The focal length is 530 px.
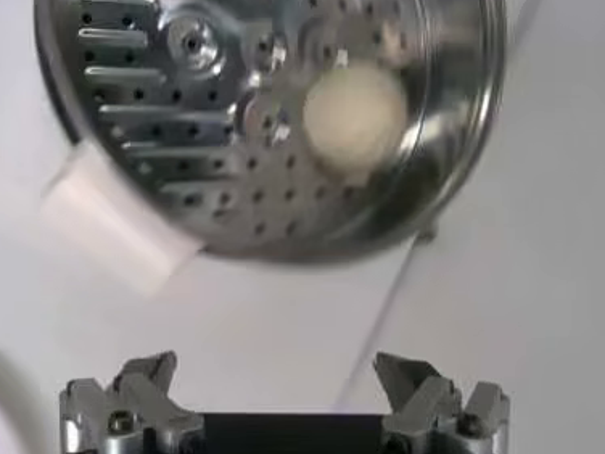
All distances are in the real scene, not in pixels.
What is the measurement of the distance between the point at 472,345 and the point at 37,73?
52.8 cm

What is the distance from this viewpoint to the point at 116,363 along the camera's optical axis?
0.450 metres

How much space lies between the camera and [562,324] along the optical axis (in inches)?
26.60

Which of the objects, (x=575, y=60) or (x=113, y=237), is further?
(x=575, y=60)

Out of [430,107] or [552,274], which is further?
[552,274]

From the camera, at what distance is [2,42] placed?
0.423m

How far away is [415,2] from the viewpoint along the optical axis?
15.46 inches

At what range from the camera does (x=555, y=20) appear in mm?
648

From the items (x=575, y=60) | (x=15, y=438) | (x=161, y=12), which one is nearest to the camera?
(x=161, y=12)

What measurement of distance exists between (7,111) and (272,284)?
283 mm

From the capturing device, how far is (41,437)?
41.5cm

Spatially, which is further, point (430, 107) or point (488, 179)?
point (488, 179)

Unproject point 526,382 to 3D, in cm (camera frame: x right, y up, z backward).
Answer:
(26.4, -18.5, -64.7)

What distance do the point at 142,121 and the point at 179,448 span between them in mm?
241

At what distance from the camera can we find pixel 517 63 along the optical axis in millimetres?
652

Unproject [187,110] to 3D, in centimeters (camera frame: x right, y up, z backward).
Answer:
(-7.7, 7.7, -34.5)

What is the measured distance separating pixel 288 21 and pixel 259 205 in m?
0.131

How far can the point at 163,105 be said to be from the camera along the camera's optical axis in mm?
339

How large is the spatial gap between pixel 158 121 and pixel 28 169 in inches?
6.55

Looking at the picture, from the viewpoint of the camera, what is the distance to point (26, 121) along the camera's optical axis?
0.428 m

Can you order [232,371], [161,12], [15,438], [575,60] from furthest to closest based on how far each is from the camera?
[575,60], [232,371], [15,438], [161,12]

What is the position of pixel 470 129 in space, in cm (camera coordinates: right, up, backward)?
(10.6, 6.2, -34.9)

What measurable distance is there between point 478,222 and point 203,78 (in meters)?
0.390
